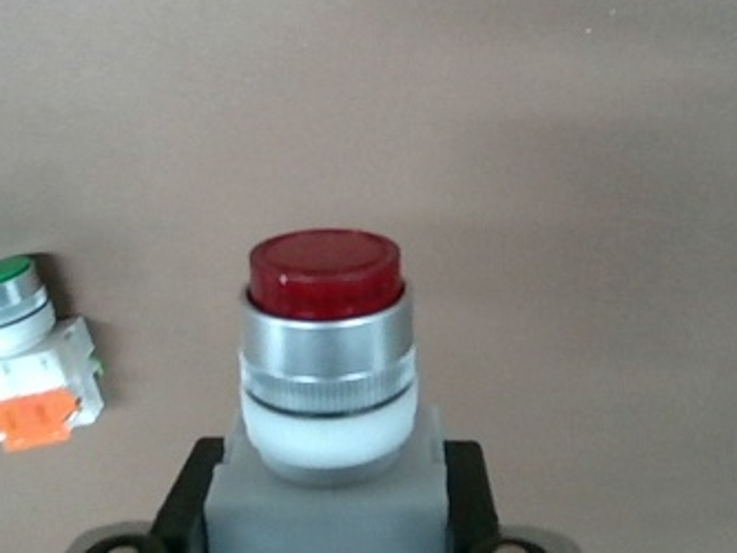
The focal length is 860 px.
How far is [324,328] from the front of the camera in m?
0.123

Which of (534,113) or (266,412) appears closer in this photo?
(266,412)

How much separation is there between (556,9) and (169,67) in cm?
13.1

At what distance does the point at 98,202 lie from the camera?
0.305 meters

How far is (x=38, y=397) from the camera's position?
30.4 centimetres

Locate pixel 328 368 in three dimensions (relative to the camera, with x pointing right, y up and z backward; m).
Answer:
(-0.006, -0.013, -0.125)

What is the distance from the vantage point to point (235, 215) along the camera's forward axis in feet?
1.004

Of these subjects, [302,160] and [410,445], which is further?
[302,160]

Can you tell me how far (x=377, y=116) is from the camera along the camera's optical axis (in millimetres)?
291

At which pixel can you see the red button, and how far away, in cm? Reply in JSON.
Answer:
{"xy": [326, 361], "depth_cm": 12.5}

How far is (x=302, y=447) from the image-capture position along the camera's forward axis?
130 millimetres

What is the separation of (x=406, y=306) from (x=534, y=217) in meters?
0.181

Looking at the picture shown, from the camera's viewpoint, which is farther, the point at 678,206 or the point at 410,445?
the point at 678,206

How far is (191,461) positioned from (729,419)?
247 millimetres

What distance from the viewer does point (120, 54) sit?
285 millimetres

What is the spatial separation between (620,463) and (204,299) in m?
0.173

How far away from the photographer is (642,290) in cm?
31.3

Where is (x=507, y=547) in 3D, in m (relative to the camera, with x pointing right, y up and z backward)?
(0.019, -0.037, -0.122)
